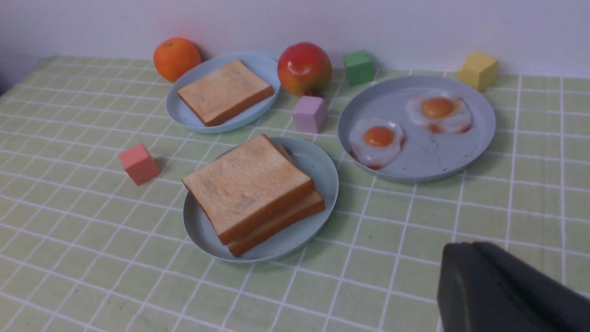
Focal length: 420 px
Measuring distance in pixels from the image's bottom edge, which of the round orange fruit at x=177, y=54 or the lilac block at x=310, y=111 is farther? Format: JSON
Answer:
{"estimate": "the round orange fruit"}
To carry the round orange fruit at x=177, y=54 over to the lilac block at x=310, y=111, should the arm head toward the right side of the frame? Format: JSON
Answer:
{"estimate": "yes"}
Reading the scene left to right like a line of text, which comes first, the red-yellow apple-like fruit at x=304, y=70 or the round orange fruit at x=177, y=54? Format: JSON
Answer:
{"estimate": "the round orange fruit"}
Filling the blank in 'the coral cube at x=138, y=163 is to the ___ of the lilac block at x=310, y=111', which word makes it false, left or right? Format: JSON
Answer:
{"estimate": "right"}
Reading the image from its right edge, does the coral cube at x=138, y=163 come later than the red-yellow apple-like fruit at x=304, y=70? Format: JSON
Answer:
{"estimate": "yes"}
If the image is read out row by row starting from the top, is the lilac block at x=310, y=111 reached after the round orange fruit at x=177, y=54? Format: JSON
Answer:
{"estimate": "yes"}
